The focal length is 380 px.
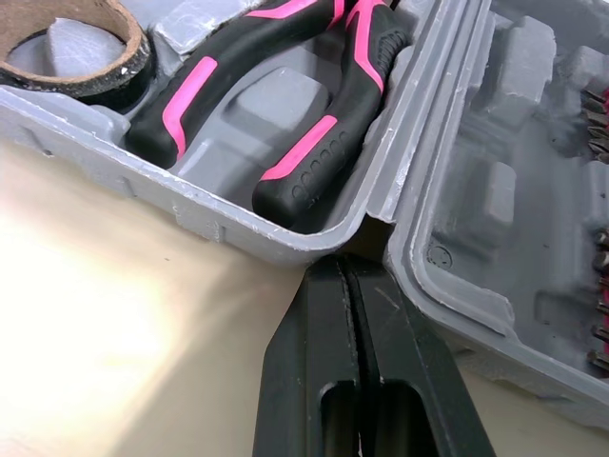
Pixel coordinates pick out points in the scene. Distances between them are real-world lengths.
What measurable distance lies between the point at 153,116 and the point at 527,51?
0.137m

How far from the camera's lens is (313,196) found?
8.7cm

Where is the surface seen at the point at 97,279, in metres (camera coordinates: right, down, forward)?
(-0.049, 0.011, 0.084)

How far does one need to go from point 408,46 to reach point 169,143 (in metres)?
0.083

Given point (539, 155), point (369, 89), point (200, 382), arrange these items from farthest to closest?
1. point (539, 155)
2. point (369, 89)
3. point (200, 382)

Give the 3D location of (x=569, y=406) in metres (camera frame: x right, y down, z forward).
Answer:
(0.058, 0.039, 0.084)

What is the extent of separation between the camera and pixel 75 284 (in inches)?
3.26

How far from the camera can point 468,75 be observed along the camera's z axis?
0.390ft

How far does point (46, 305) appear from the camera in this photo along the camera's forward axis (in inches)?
3.16

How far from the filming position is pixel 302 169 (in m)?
0.085

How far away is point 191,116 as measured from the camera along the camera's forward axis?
91mm

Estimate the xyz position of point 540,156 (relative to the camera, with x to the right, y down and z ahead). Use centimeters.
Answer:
(8.2, -2.7, 13.3)

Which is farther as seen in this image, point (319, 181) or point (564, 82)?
point (564, 82)

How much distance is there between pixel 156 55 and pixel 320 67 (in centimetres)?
5.2

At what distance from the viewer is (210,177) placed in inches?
3.89

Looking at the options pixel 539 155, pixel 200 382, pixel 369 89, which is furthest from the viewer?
pixel 539 155

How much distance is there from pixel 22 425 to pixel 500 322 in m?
0.097

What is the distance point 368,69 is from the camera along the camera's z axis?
108mm

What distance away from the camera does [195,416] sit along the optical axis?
0.255 feet

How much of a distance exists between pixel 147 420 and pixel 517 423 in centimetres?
8.4

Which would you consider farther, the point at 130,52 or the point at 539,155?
the point at 539,155

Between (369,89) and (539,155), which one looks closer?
(369,89)

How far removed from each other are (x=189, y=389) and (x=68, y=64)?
8.4 centimetres
